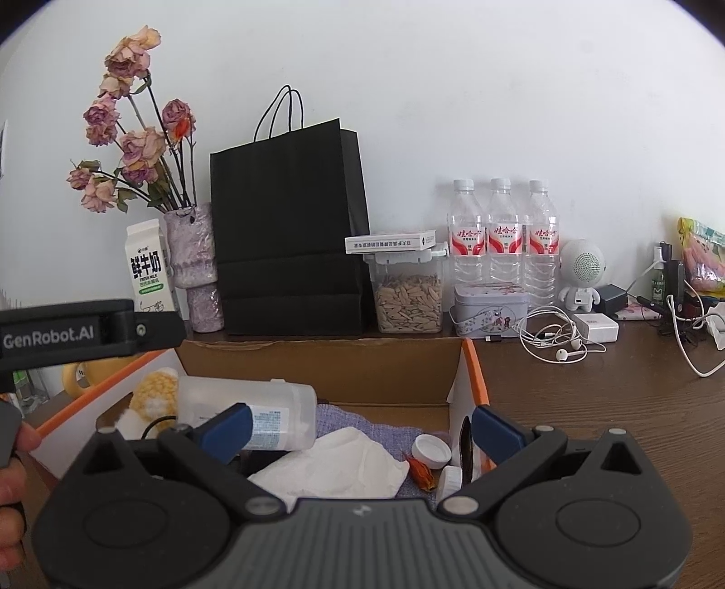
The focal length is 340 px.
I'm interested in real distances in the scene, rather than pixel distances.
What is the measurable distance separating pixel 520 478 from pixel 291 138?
525mm

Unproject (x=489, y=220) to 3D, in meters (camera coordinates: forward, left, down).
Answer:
(0.491, -0.201, -0.170)

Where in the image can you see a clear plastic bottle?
(272, 408)

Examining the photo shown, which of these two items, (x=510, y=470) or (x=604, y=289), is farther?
(x=604, y=289)

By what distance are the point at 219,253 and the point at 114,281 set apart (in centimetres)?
51.4

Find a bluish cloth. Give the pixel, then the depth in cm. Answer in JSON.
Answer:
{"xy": [345, 419], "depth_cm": 25.4}

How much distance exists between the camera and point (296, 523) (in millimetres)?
50

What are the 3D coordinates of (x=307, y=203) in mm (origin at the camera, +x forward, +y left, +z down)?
(471, 83, -183)

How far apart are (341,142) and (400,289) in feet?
0.751

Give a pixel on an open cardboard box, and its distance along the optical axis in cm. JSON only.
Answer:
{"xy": [317, 363], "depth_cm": 31.9}

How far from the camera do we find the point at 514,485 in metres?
0.060

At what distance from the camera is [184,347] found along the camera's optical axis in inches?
13.79

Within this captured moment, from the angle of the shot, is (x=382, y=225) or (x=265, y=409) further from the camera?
(x=382, y=225)

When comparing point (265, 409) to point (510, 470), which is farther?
point (265, 409)

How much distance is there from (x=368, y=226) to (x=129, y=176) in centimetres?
42.5

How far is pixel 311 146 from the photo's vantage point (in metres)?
0.442

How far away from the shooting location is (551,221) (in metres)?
0.456

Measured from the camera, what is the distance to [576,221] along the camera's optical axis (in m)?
0.483

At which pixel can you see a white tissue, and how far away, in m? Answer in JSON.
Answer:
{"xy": [335, 467], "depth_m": 0.194}

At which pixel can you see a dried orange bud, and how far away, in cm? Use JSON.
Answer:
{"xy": [422, 471], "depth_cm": 21.0}

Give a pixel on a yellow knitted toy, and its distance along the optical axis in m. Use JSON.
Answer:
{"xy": [154, 390], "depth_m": 0.222}

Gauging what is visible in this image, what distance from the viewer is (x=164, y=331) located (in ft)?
0.457

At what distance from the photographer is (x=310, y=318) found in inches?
20.82
